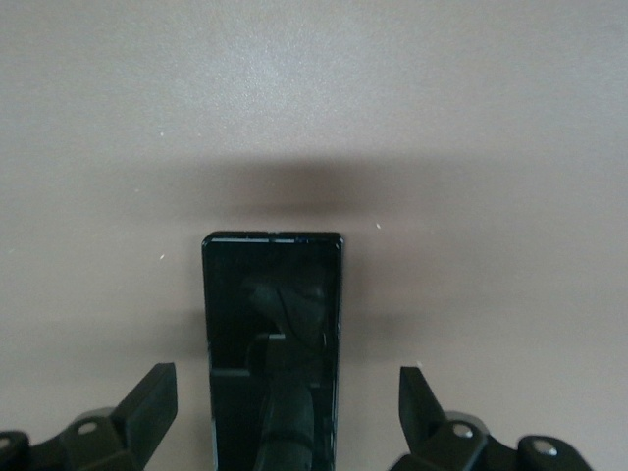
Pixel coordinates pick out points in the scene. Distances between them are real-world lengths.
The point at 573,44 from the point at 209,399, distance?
That's roughly 264 mm.
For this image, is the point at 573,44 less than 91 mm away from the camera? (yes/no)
no
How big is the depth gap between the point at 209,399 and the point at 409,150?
Approximately 33 mm.
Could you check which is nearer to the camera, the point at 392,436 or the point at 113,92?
Going with the point at 113,92.
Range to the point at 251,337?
It's 192 mm away.
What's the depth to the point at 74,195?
Roughly 187 mm.
